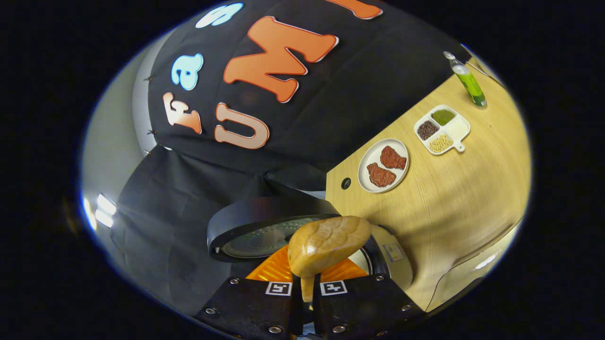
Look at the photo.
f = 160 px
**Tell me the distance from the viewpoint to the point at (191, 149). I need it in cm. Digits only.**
86.1

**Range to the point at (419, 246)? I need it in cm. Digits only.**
24.8

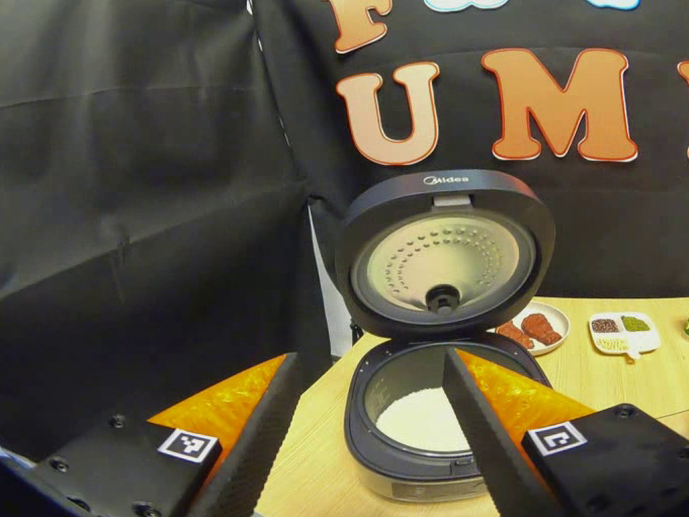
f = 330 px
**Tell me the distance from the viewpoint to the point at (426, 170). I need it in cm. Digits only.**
81.3

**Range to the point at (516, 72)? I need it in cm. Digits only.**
56.4

